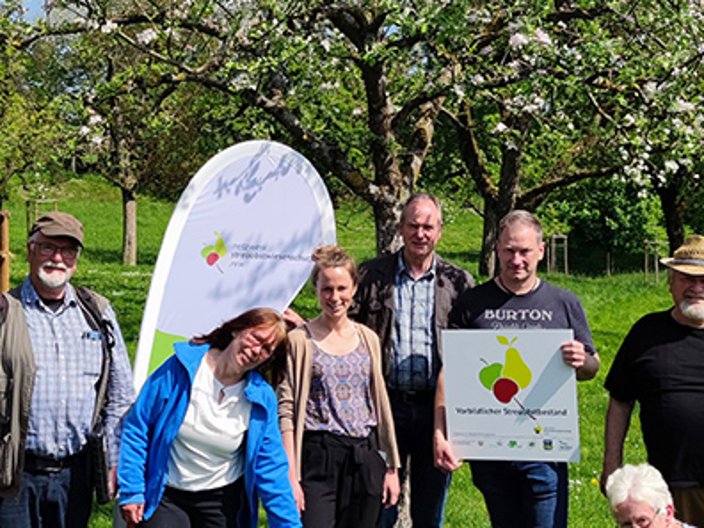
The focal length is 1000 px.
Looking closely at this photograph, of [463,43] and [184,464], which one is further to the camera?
[463,43]

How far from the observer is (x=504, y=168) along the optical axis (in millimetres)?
13574

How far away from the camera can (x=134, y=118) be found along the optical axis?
7223 mm

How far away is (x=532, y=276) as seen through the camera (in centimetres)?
492

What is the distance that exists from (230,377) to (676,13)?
381cm

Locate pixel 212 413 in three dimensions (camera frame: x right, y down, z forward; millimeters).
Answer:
(-605, 648, 4276)

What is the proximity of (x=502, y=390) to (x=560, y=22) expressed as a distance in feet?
9.88

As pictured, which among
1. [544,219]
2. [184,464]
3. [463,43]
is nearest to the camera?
[184,464]

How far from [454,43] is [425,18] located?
0.51 m

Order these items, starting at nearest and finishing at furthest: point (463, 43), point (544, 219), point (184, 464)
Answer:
point (184, 464)
point (463, 43)
point (544, 219)

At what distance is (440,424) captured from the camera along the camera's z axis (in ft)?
16.2

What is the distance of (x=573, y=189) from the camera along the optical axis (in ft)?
88.1

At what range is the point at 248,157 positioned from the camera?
5961 mm

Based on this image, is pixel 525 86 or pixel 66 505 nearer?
pixel 66 505

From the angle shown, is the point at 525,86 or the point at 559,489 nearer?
the point at 559,489

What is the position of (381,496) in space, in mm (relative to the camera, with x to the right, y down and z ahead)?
(145, 1150, 4857)

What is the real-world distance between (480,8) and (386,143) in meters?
1.02

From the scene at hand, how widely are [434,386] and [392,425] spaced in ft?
1.21

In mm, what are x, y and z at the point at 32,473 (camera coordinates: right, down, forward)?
(-1427, 938, 4382)

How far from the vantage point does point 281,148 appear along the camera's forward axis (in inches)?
239

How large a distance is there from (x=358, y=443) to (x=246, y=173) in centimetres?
192

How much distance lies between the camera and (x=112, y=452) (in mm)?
4548

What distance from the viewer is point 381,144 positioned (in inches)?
256
